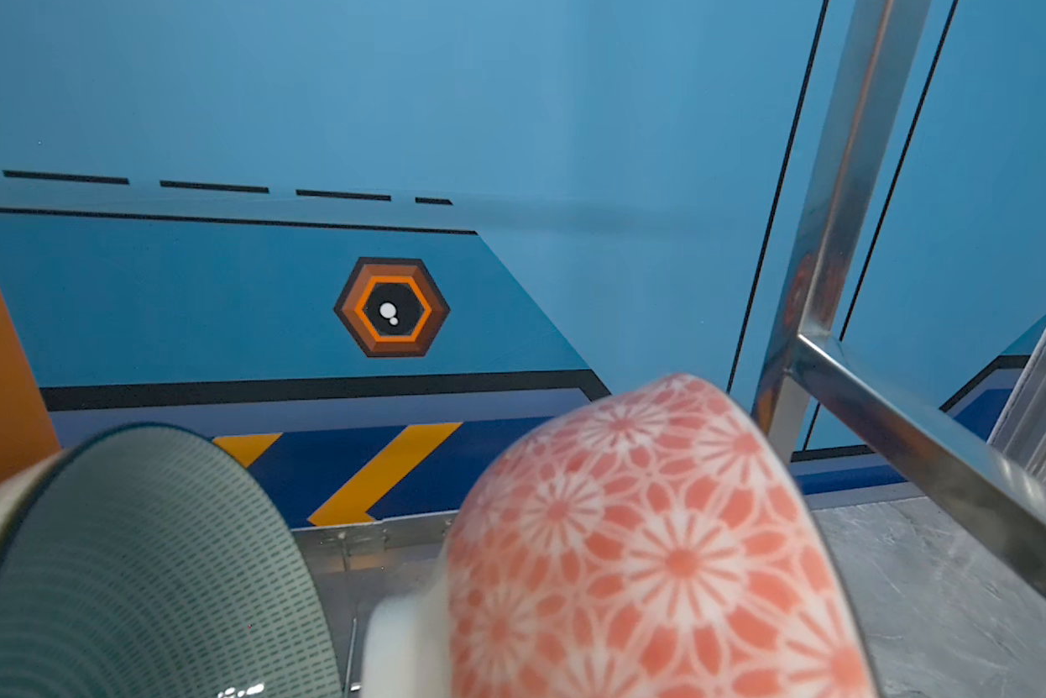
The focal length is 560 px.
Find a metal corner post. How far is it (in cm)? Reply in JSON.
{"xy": [848, 177], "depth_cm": 14.8}
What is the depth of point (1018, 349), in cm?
41.1
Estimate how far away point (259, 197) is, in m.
0.22
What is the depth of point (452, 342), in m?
0.27
